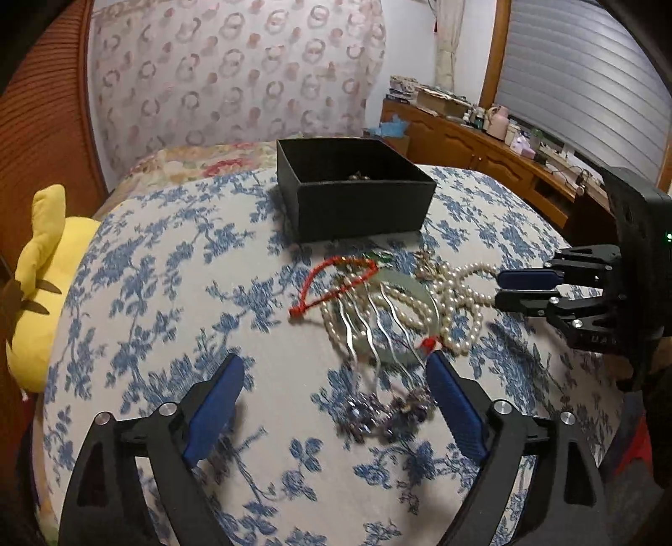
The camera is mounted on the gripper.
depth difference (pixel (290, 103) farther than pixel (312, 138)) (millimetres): 1393
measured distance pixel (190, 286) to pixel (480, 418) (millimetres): 197
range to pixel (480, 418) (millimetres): 66
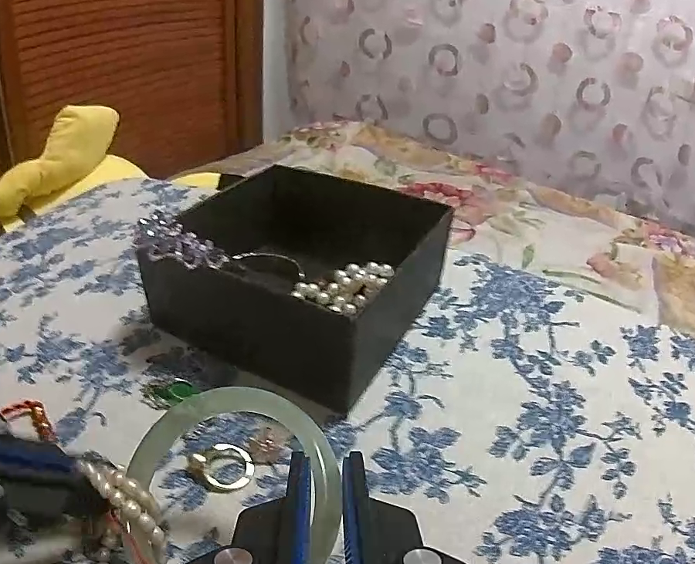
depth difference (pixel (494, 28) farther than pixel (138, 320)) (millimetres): 1487
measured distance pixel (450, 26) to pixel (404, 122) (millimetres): 514
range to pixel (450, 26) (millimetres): 1826
